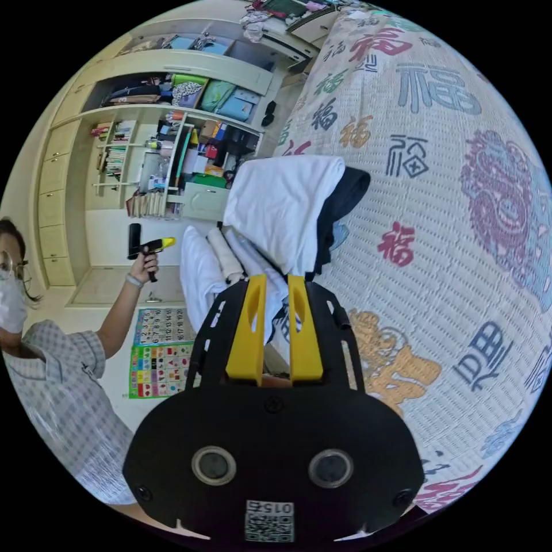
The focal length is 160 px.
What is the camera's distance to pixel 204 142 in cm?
120.1

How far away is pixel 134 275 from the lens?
1.292 ft

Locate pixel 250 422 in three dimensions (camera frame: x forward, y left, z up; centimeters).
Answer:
(3.9, 0.9, -4.4)

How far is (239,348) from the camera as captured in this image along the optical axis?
2.69 inches

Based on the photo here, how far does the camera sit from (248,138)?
1.18m

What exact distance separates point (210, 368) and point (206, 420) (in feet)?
0.08

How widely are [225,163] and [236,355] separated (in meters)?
2.01

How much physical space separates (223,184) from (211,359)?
1875 millimetres

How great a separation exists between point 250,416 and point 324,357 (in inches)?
1.52

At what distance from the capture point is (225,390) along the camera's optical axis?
0.05m

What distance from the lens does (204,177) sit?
1.39m

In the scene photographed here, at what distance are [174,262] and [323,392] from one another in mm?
2401

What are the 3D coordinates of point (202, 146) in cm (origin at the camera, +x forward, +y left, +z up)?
(124.4, 79.1, 141.6)

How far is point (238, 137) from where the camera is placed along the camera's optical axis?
113.2 centimetres

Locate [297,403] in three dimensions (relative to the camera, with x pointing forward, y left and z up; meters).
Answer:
(0.045, -0.007, -0.041)

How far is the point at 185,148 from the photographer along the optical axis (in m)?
1.09

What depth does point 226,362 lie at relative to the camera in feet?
0.21
